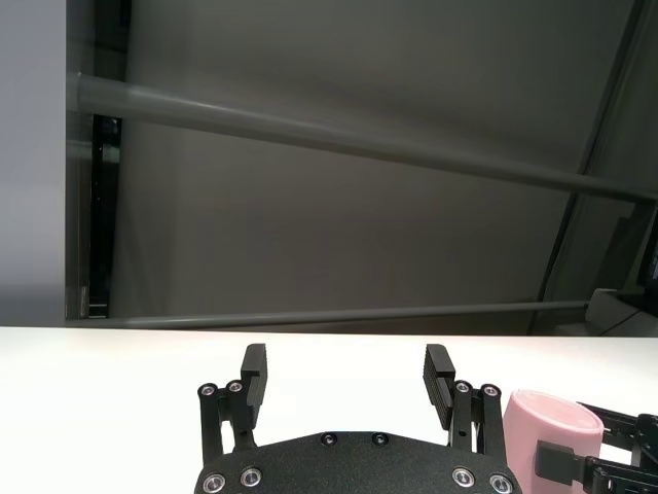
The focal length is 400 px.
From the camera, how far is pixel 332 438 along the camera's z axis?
4.26 inches

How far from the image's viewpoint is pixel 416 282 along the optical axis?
1.127 metres

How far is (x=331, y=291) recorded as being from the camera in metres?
1.030

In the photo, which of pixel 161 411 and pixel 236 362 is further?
pixel 236 362

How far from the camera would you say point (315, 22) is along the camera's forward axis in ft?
2.647

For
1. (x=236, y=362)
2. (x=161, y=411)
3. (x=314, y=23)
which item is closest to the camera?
(x=161, y=411)

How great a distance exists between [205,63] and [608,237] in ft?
4.363

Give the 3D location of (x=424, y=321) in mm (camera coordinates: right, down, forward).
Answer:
(281, 214, 1147)

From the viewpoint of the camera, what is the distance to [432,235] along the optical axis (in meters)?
1.088

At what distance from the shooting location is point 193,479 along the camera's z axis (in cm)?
27.1

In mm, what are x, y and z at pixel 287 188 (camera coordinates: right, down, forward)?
(-84, -126, 887)

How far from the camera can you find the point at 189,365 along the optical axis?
0.395 m

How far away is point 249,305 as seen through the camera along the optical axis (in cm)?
96.3

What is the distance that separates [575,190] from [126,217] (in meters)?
1.035

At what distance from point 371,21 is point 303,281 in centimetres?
59.8

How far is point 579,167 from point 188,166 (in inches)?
44.94

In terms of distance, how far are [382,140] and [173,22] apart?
1.455 feet

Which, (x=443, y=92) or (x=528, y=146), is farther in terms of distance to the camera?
(x=528, y=146)

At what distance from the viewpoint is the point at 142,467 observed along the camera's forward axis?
0.274m

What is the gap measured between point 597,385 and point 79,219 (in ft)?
2.426

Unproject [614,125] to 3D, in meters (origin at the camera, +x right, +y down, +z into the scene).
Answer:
(0.877, -0.368, 1.211)

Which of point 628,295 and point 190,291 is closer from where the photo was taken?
point 190,291

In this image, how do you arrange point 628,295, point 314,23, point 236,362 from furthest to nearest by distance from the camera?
1. point 628,295
2. point 314,23
3. point 236,362
